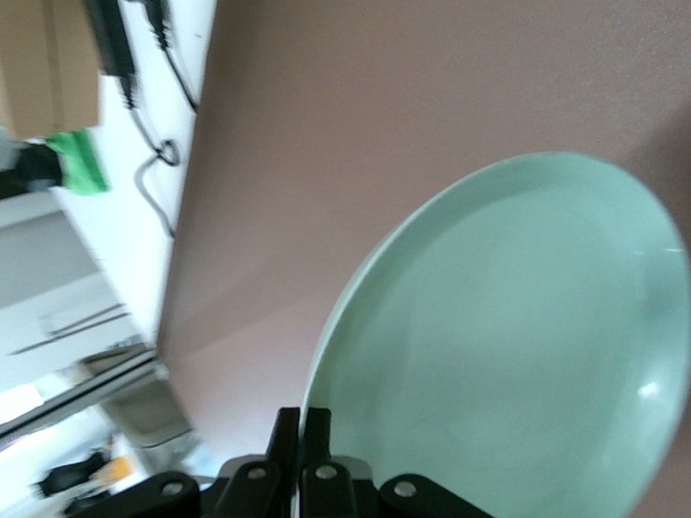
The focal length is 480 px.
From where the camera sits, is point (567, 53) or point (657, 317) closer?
point (657, 317)

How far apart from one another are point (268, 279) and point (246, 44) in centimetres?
24.6

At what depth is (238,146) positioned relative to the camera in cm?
47.7

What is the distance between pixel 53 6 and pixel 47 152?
0.348 metres

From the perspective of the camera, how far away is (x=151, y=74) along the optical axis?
547 mm

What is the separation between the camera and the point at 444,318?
17.0 cm

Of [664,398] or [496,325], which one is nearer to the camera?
[496,325]

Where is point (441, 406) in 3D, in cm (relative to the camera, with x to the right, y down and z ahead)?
(3.6, 5.5, 17.8)

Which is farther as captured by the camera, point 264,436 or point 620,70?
point 264,436

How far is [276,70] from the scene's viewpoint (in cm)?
39.4

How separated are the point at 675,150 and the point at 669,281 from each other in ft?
0.240

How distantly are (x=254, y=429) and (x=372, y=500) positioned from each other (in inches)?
27.24

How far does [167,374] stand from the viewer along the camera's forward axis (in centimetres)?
101.4

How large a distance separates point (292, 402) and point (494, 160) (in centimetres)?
44.0

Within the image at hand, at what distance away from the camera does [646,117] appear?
225 millimetres

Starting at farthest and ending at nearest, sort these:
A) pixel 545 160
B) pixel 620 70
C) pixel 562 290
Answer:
pixel 620 70 > pixel 562 290 > pixel 545 160

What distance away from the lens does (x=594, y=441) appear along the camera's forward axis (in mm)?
205

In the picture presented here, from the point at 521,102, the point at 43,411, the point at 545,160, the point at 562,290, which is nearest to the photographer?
the point at 545,160

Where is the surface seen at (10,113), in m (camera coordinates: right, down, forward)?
(-0.428, -0.186, 0.590)

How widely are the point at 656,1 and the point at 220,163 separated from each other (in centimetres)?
41.1

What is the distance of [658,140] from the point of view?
22.5cm

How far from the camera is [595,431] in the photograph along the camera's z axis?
8.03 inches

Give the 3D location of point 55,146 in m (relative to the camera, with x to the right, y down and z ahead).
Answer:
(-0.492, -0.191, 0.789)
